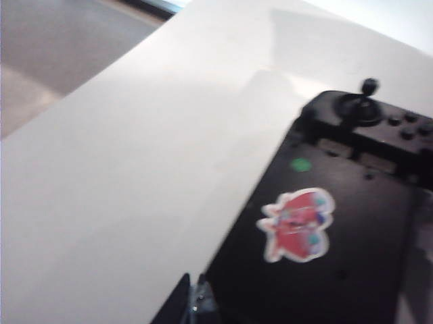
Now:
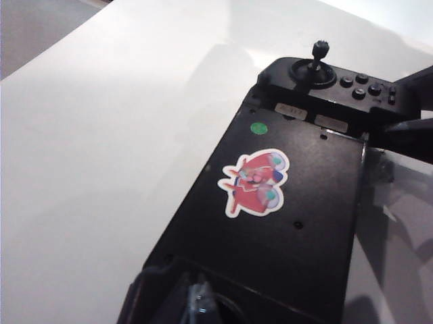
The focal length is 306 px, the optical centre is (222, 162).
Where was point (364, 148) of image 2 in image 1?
[412, 191]
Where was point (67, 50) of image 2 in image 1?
[117, 72]
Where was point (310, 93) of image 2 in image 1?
[356, 131]
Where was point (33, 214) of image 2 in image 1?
[79, 237]
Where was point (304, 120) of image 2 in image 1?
[349, 158]
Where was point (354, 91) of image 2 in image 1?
[403, 130]
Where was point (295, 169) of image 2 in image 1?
[339, 211]
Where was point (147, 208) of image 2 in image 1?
[186, 238]
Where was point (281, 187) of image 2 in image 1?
[325, 231]
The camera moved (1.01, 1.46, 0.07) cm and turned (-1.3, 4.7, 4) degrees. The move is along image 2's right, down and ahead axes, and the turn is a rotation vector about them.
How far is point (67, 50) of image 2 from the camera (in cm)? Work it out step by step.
Same point in image 1: (117, 72)
Lens distortion: small
Without the rotation = (117, 72) rotated by (1.3, -4.7, -4) degrees = (81, 70)
Shift in y = 70 − 50 = 20 px
Pixels from centre = 70 − 162 = -92 px
Depth = (focal length × move down − pixels from centre × move ahead) ÷ shift = (306 × 1.46 − (-92) × 0.07) ÷ 20 = (446.76 − (-6.44)) ÷ 20 = 453.2 ÷ 20 = 22.7 cm
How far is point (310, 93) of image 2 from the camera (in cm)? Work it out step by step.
Same point in image 1: (356, 131)
Lens distortion: small
Without the rotation = (356, 131) rotated by (1.3, -4.7, -4) degrees = (325, 117)
Shift in y = 117 − 93 = 24 px
Pixels from centre = 117 − 162 = -45 px
Depth = (focal length × move down − pixels from centre × move ahead) ÷ shift = (306 × 1.46 − (-45) × 0.07) ÷ 24 = (446.76 − (-3.15)) ÷ 24 = 449.91 ÷ 24 = 18.7 cm
